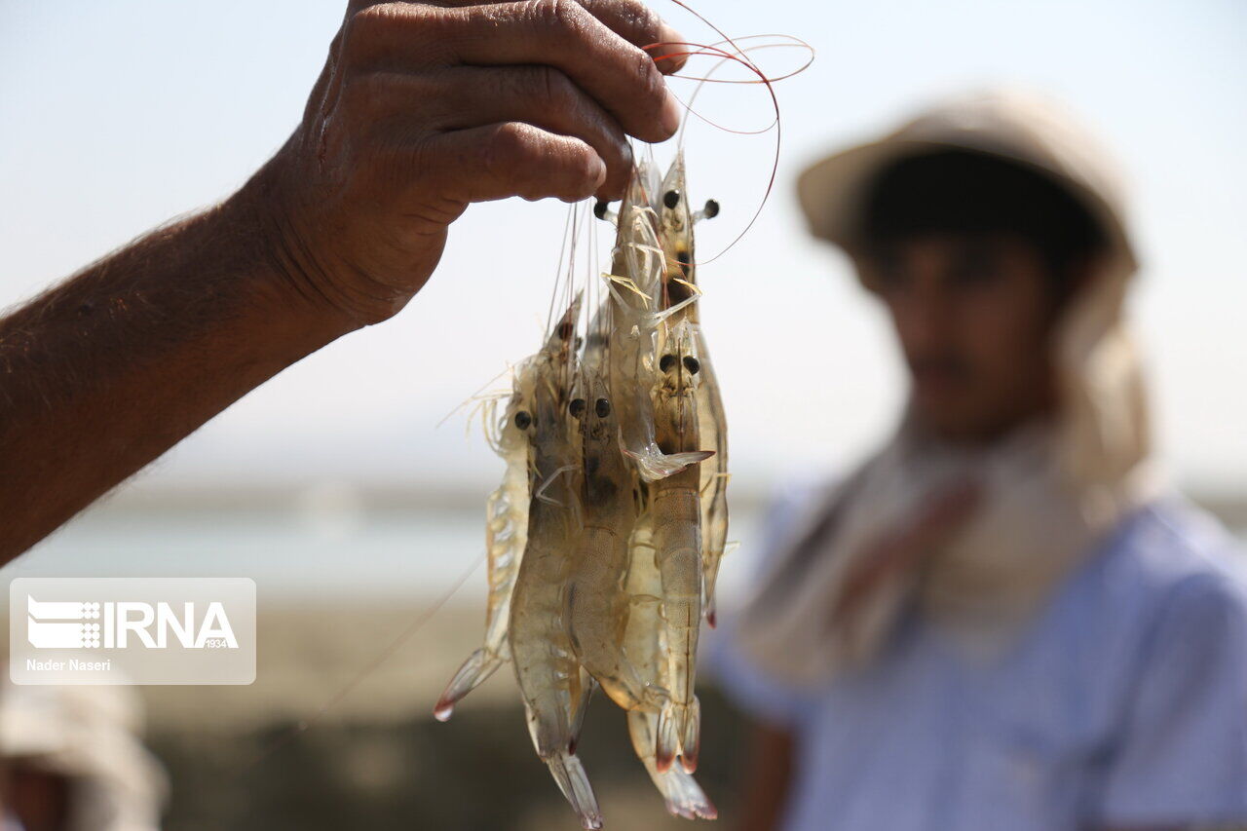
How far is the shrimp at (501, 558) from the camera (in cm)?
46.4
